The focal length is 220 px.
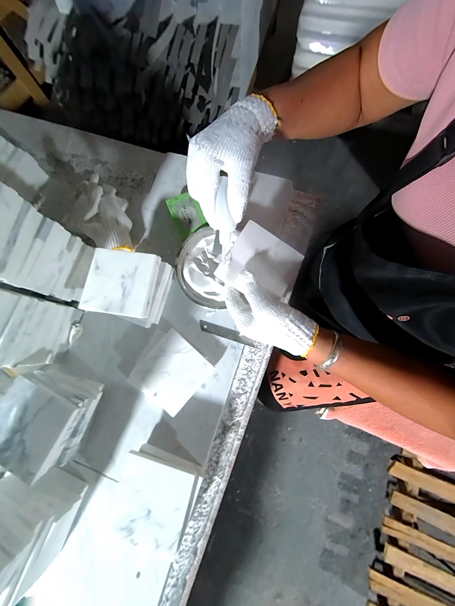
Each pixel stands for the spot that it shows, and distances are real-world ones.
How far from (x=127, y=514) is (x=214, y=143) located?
0.469 m

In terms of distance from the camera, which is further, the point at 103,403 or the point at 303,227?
the point at 303,227

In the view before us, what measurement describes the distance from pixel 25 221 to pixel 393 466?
128.5 cm

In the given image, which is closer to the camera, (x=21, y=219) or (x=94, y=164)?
(x=21, y=219)

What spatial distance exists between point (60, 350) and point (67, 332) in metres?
0.031

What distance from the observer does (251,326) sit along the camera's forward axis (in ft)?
0.949

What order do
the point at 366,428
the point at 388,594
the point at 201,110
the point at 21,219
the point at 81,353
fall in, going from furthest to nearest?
the point at 201,110, the point at 388,594, the point at 366,428, the point at 81,353, the point at 21,219

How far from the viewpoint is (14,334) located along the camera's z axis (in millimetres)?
298

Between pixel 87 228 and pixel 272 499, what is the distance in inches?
47.79

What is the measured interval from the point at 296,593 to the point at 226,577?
265 millimetres

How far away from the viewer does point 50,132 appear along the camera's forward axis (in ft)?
1.749

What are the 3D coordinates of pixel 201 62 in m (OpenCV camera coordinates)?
(-0.122, -1.119, 1.014)

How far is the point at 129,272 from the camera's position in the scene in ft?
1.097

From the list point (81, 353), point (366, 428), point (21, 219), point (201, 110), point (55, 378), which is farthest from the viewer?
point (201, 110)

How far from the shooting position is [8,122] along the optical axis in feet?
1.814

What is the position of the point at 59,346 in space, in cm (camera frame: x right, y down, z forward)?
(-29.1, 7.5, 37.6)

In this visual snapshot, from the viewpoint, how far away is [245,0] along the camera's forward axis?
0.889m

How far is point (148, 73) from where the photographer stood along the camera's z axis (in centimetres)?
114.1

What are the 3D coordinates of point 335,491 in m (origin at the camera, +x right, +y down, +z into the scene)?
(0.454, 0.795, 0.919)

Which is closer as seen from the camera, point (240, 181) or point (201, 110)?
point (240, 181)

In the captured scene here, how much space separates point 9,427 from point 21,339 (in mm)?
112

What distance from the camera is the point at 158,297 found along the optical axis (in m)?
0.352

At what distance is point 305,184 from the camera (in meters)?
1.204
